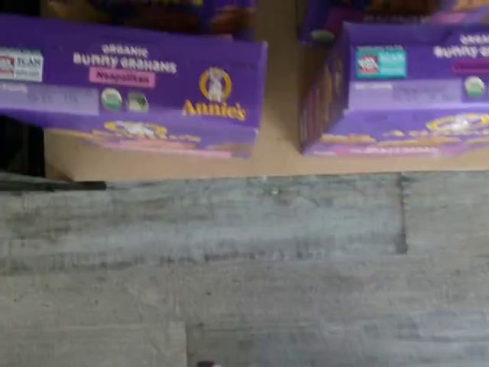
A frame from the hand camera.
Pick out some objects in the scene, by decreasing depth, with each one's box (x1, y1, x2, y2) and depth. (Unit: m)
- purple snack box: [300, 24, 489, 156]; 0.230 m
- purple snack box: [0, 15, 267, 158]; 0.228 m

